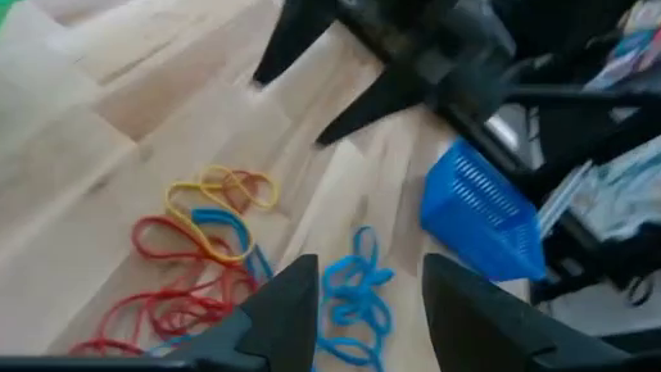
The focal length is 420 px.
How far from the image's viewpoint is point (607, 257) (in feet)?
2.379

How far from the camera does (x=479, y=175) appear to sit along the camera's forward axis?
20.00 inches

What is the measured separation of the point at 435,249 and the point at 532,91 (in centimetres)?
28.6

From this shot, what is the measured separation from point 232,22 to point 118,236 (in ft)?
0.886

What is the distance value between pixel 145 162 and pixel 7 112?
0.081 meters

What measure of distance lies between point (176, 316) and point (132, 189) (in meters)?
0.088

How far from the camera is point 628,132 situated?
0.564 m

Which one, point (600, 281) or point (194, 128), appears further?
point (600, 281)

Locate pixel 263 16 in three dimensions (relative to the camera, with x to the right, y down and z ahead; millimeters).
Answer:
(-75, -191, 475)

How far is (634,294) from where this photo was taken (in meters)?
0.725

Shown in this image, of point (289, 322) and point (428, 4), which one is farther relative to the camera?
point (428, 4)

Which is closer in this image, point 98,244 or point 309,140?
point 98,244

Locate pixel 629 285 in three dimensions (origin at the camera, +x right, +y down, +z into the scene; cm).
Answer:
(53.7, 17.8, 72.3)

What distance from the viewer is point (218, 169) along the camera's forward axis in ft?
1.064

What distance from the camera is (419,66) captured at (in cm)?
22.5

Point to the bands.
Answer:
(213, 245)

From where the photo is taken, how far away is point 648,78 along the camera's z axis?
295.2cm

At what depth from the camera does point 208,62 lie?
380 millimetres
